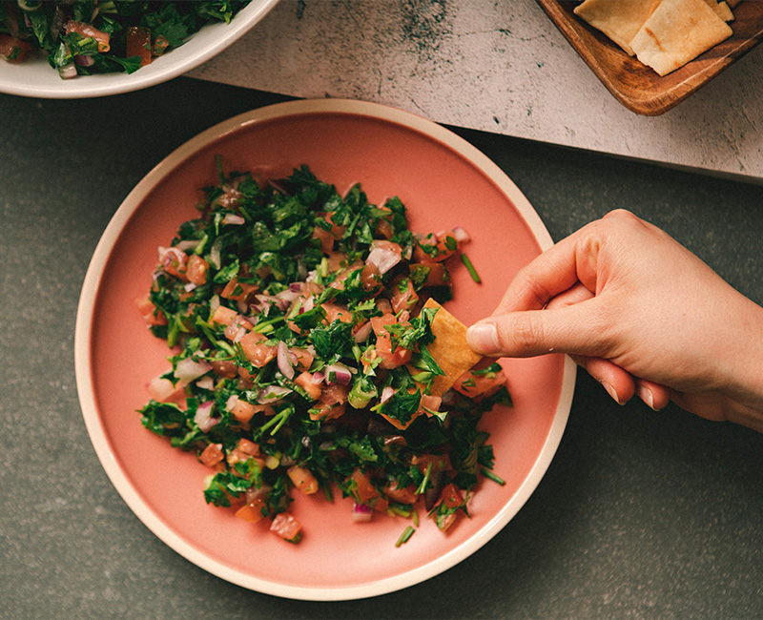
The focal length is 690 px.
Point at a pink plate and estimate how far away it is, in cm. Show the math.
Location: (140, 355)
Edge pixels: (243, 584), (384, 107)
Size in pixels = √((384 − 243)² + (584 − 107)²) = 497 px
Real size ≈ 22.8 cm
Depth = focal length × real size / size in pixels = 690 × 22.8 / 497 = 31.7 cm
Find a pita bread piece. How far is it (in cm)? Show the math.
Location: (443, 357)
Edge pixels: (404, 429), (458, 320)
Size in pixels = √((458 − 404)² + (429 − 320)²) = 122 px
Real size ≈ 5.1 cm
Depth = focal length × real size / size in pixels = 690 × 5.1 / 122 = 28.8 cm
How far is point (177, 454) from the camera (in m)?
0.324
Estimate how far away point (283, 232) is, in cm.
30.9
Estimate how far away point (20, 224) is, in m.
0.346
